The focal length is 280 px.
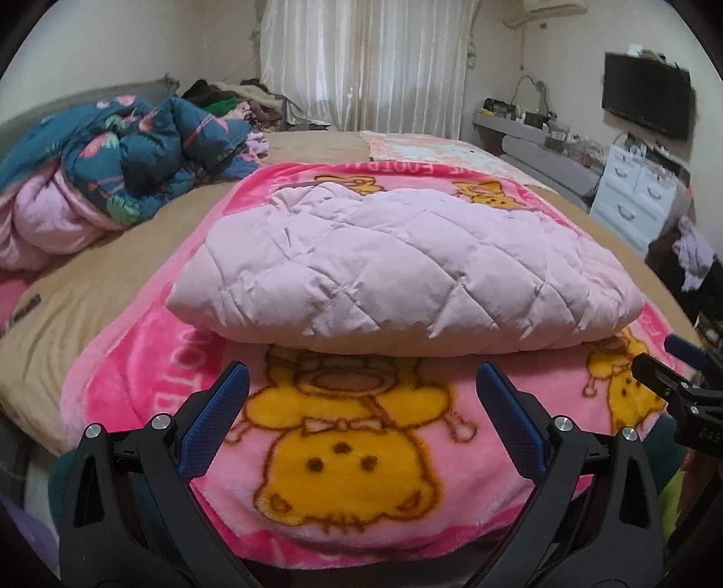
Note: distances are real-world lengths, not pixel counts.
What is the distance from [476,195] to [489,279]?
22.30 inches

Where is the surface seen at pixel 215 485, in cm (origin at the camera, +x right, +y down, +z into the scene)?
(-12.1, 16.4, 16.5)

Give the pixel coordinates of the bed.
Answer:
(104, 281)

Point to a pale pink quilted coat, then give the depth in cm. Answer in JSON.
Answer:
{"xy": [397, 275], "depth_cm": 22.3}

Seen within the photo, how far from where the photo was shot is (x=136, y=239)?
493 millimetres

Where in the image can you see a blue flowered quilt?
[135,163]

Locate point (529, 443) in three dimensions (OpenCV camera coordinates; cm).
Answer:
(5.2, 4.8, 6.4)

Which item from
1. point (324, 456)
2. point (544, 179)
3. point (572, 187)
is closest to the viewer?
point (324, 456)

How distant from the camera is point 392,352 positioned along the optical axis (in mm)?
243

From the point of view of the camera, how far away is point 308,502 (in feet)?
0.553

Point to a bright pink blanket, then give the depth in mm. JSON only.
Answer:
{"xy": [343, 456], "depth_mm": 197}

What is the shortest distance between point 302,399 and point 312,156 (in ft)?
3.333

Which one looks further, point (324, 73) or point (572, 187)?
point (324, 73)

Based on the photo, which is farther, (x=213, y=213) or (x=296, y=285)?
(x=213, y=213)

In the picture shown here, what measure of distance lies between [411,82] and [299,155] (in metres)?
2.066

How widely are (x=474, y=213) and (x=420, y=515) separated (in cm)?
31.6

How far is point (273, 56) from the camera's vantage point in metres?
1.898

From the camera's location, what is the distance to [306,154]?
1.055 metres

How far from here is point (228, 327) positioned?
21.6cm

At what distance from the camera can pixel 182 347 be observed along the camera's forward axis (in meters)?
0.258

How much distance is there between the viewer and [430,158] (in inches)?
41.15
